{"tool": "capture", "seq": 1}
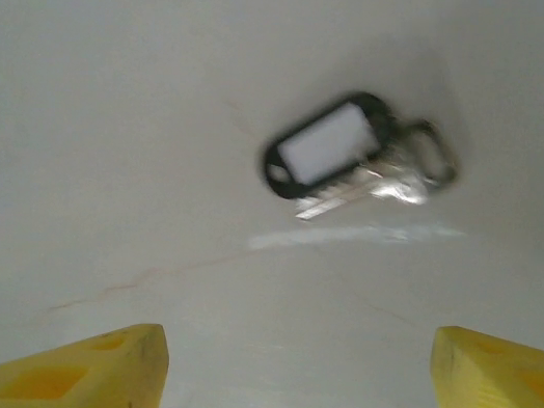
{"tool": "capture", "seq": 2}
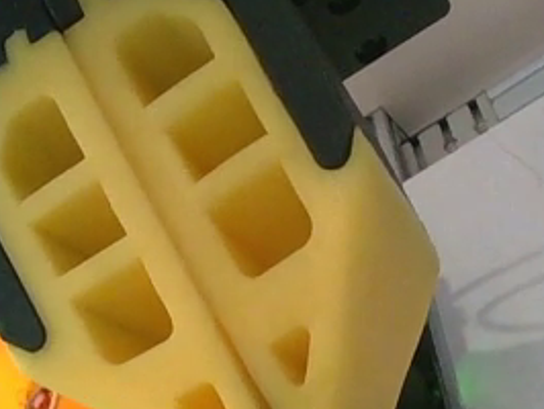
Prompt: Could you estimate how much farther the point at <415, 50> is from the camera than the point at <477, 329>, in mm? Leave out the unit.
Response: 177

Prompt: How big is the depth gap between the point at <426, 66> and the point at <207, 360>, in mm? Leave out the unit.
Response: 638

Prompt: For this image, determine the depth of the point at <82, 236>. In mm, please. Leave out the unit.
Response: 101

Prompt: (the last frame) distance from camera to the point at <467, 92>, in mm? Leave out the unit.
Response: 724

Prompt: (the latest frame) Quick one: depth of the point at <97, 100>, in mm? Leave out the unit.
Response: 98

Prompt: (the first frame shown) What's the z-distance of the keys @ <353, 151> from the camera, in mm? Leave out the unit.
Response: 122

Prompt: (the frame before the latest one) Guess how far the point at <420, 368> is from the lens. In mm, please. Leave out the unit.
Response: 141

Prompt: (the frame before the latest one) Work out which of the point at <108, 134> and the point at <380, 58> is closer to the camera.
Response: point at <380, 58>

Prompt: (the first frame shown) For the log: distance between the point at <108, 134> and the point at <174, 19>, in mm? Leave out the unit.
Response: 56

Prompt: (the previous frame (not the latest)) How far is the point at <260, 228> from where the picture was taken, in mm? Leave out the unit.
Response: 150

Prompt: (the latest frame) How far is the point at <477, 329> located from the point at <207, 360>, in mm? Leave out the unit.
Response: 477

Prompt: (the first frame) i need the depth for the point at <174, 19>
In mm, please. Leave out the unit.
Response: 136

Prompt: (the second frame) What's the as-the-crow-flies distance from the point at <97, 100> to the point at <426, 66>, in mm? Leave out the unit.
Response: 658

